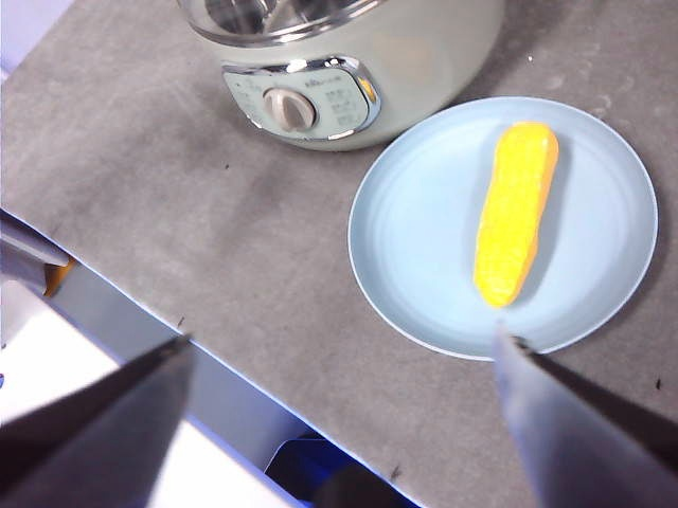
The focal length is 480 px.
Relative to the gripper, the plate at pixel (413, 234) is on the right.
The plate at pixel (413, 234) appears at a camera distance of 36.3 centimeters.
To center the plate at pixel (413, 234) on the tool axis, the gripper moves 5.1 centimeters right and 4.6 centimeters down.
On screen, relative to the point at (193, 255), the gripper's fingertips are lower.
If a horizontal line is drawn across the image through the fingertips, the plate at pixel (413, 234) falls above it.
